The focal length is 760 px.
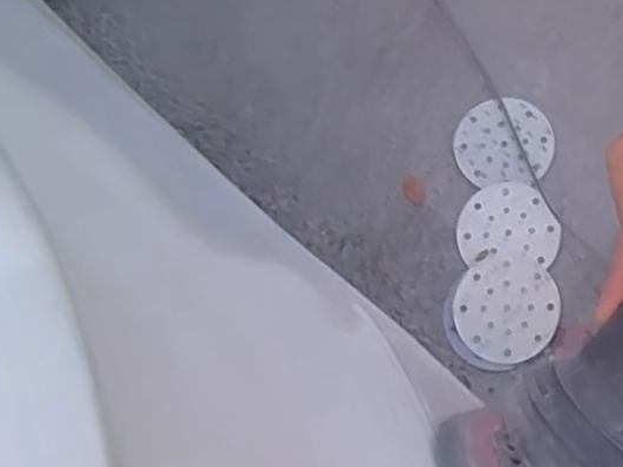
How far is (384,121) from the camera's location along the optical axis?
3.766 ft

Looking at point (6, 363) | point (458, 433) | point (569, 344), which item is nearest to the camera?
point (6, 363)

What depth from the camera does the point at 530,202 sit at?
3.442 ft

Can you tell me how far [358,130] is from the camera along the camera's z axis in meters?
1.160

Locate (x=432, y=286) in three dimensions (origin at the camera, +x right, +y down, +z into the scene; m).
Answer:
(0.169, 0.076, 1.068)

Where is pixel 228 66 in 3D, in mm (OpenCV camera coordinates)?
(-125, -263, 1238)

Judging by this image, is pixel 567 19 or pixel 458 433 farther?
pixel 567 19

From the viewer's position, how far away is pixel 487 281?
1041 millimetres

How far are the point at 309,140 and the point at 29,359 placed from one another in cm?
101.8

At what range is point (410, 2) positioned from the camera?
3.848 ft

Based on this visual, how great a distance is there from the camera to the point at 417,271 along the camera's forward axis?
1077 mm

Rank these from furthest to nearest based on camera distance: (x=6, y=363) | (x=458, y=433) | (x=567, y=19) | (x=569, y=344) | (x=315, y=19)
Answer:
(x=315, y=19)
(x=567, y=19)
(x=569, y=344)
(x=458, y=433)
(x=6, y=363)

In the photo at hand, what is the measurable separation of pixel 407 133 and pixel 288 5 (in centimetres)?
30.0

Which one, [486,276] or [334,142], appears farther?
[334,142]

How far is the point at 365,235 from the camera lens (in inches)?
43.72

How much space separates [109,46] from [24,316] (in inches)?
46.20

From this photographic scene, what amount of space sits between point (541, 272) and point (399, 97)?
1.128ft

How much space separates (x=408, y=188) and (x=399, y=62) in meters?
0.203

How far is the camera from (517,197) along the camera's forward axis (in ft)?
3.465

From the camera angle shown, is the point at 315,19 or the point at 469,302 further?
the point at 315,19

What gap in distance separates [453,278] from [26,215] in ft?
2.986

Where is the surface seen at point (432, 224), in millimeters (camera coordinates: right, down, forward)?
(172, -11, 1084)

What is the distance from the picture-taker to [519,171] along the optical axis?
1065 millimetres
